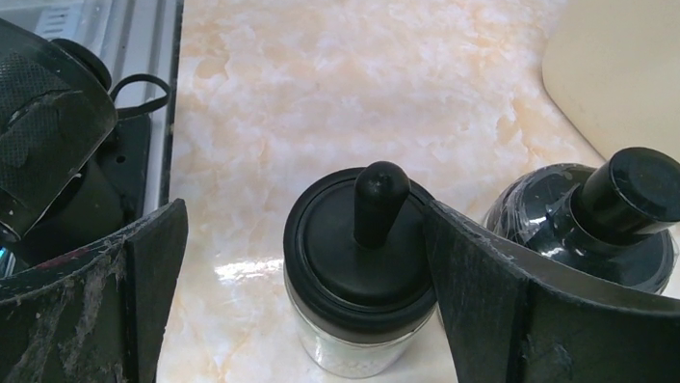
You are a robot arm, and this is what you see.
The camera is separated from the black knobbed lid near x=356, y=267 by 14 centimetres.
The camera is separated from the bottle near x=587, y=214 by 13 centimetres.
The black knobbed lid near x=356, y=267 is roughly 5 centimetres across.
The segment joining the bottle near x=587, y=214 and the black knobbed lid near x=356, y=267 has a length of 8 centimetres.
